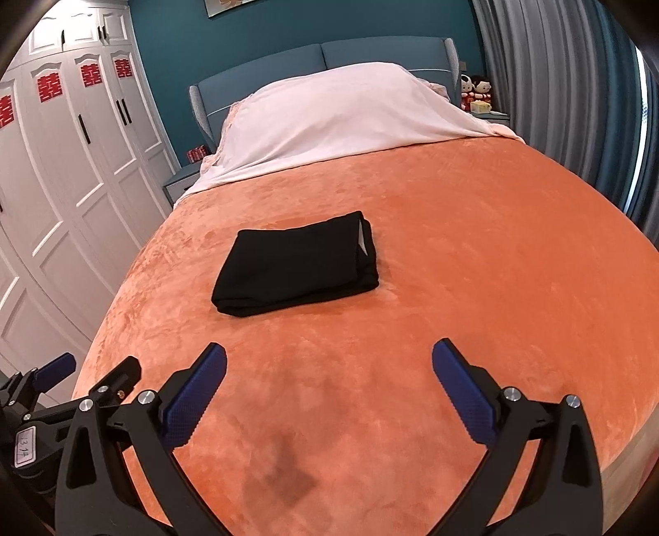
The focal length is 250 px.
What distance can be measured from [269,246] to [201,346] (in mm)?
237

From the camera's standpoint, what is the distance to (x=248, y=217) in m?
0.729

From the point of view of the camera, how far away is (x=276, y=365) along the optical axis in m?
0.356

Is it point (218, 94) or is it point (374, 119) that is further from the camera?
point (218, 94)

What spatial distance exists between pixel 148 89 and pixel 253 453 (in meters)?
2.449

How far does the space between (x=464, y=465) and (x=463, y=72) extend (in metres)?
2.251

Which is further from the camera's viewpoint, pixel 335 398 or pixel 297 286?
pixel 297 286

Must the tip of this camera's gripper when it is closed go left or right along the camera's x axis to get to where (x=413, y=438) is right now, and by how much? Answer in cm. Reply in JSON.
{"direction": "right", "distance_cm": 10.1}

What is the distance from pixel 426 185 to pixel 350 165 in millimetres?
311

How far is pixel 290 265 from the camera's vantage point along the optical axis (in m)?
0.452

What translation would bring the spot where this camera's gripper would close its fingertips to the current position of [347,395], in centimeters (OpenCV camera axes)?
(2.6, 12.8, 17.2)

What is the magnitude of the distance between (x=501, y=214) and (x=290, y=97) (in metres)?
0.992

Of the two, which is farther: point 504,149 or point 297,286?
point 504,149

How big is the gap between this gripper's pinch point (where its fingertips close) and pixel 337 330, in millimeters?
258

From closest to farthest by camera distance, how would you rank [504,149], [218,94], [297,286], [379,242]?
[297,286] → [379,242] → [504,149] → [218,94]

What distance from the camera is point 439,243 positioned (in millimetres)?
468

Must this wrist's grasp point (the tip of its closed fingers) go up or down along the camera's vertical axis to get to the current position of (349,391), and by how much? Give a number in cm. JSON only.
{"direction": "down", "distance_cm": 12.4}

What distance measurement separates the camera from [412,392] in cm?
28.2

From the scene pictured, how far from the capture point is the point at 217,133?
1493 mm

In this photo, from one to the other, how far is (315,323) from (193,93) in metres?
1.860

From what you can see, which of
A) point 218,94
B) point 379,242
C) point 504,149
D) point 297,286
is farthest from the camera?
point 218,94

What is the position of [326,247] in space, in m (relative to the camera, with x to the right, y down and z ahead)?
(0.000, -0.038, 0.454)

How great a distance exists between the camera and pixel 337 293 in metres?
0.425

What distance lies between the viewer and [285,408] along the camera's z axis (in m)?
0.302

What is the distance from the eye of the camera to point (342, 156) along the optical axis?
94.2 cm

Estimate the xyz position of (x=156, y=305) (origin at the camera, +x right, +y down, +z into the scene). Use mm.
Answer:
(-420, 91, 519)

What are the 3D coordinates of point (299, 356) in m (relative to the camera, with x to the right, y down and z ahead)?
(-0.040, 0.130, 0.361)
